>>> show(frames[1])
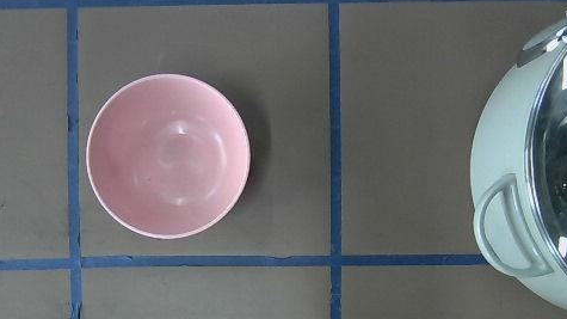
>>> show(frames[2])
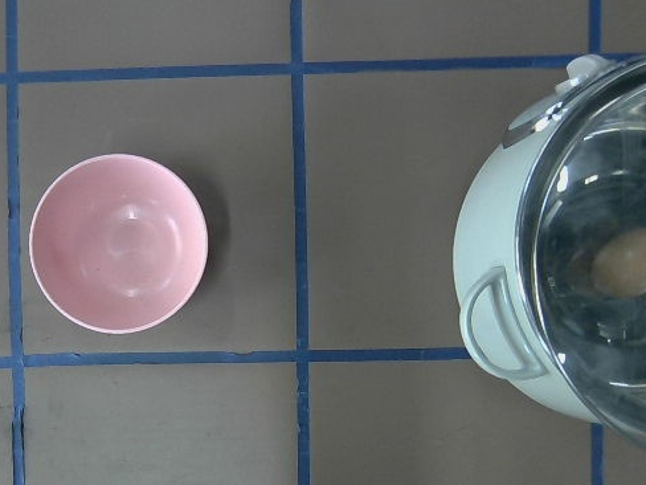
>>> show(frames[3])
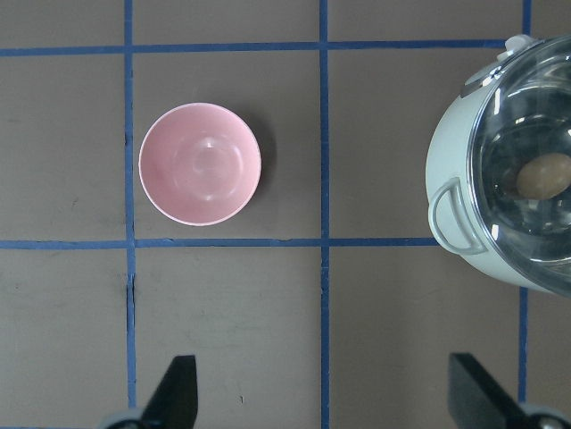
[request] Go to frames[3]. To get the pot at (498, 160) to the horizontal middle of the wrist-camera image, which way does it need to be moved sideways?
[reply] left
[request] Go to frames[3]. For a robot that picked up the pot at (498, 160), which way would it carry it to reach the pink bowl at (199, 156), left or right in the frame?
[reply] left
